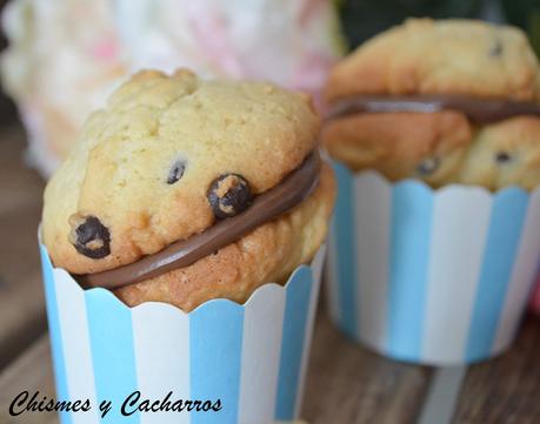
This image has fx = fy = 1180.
Camera-to-point x=181, y=300 range, in cm?
=> 25.7
If I'm looking through this camera, how far away is the blue striped paper cup at x=184, y=351, in cm?
=> 26.2
So how far away from us is the chocolate ganache layer at x=217, y=233 in this picture, in cm?
=> 25.4
Between point x=504, y=358 and the chocolate chip at x=228, y=195, what's closest to the camera?
=> chocolate chip at x=228, y=195
